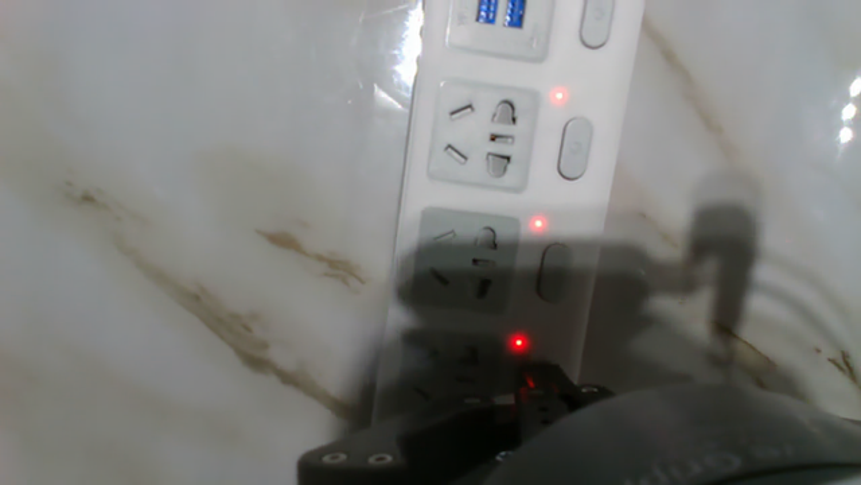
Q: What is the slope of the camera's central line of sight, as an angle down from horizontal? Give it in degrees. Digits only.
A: 81
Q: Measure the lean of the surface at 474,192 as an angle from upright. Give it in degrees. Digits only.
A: 88
